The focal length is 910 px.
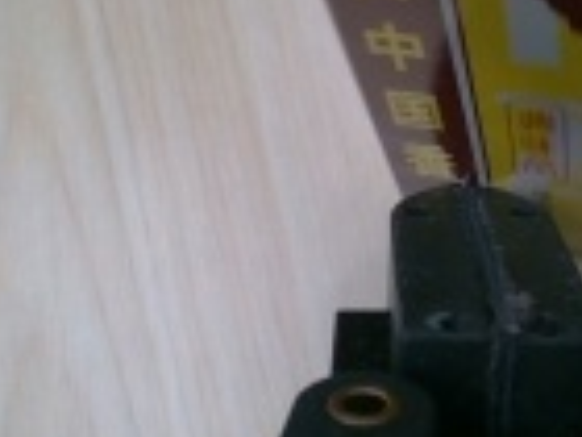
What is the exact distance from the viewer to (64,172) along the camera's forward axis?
0.468ft

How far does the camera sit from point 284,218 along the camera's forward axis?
5.10 inches

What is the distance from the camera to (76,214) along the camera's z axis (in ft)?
0.456

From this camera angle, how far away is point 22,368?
130 millimetres

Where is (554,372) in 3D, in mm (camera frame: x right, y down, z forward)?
(20, 12, 68)

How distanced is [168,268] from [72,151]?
27 mm

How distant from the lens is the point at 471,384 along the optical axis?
70 mm

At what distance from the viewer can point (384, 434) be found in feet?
0.198

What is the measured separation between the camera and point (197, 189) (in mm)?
135

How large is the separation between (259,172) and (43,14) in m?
0.053

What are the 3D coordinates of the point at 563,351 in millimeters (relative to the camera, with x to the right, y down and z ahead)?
(21, 10, 67)

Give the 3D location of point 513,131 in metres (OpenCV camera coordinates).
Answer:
(0.022, -0.009, 0.088)

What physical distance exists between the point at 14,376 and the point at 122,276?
20 mm

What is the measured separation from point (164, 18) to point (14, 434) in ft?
0.225

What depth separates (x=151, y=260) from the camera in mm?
132

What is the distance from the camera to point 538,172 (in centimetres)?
9.2

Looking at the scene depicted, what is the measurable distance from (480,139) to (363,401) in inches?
1.41

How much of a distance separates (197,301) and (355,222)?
0.025m
